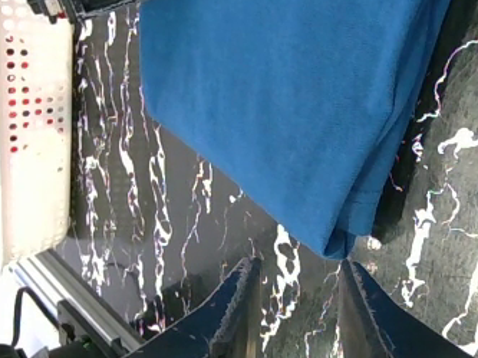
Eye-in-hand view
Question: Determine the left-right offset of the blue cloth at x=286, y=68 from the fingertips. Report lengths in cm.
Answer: 0.8 cm left, approximately.

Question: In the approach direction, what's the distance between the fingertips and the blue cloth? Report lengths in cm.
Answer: Close to 16.4 cm.

